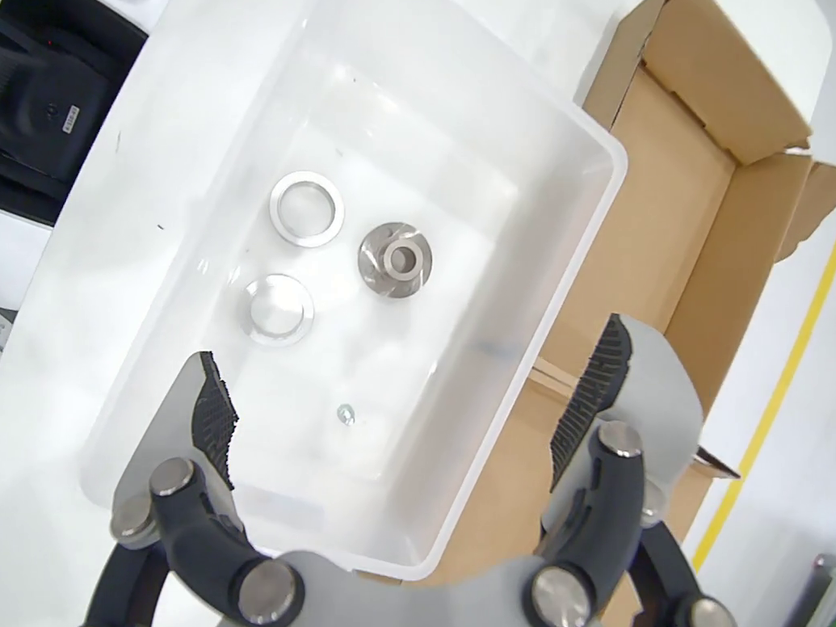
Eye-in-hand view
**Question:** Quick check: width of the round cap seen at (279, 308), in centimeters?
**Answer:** 4.4 centimeters

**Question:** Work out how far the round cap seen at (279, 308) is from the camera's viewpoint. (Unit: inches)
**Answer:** 10.8 inches

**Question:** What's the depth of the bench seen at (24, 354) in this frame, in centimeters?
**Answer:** 23.0 centimeters

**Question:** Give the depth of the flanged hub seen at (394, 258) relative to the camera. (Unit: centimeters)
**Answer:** 28.2 centimeters

